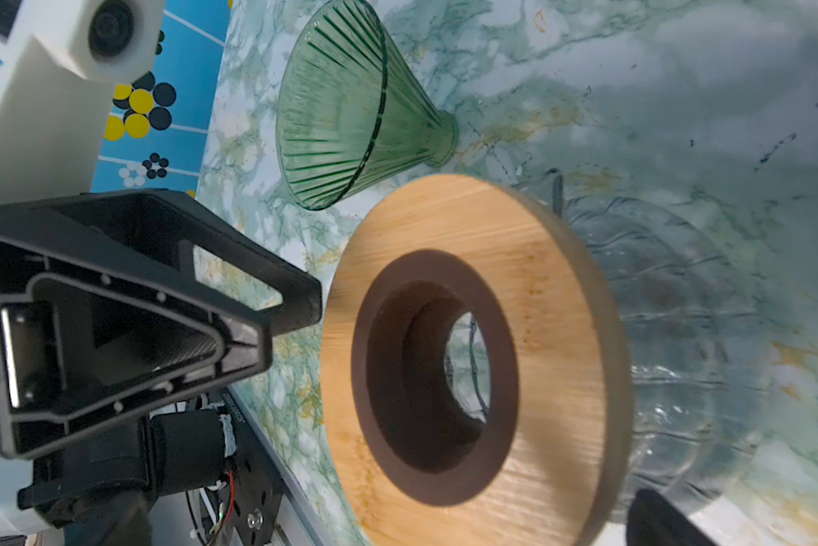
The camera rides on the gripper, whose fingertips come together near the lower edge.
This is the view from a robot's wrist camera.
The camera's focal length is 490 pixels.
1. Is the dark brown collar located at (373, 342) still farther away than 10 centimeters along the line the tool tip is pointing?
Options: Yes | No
No
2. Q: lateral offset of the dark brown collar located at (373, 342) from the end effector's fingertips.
Left 0.2 centimeters
